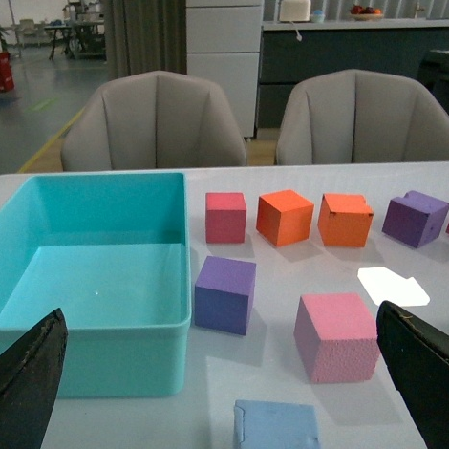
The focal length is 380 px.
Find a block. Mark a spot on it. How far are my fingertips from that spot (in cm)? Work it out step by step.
Where the fingertips would meet: at (210, 305), depth: about 10.2 cm
Block: at (334, 331), depth: about 34.1 cm
Forward = object depth - fingertip depth = 34.1 - 10.2 = 23.9 cm
Right of the fingertips: about 13.3 cm
Down from the fingertips: about 7.4 cm
Distance = sqrt(forward^2 + right^2 + down^2) = sqrt(23.9^2 + 13.3^2 + 7.4^2) = 28.3 cm
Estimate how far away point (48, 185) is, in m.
0.58
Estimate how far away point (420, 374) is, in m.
0.08
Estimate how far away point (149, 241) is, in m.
0.59
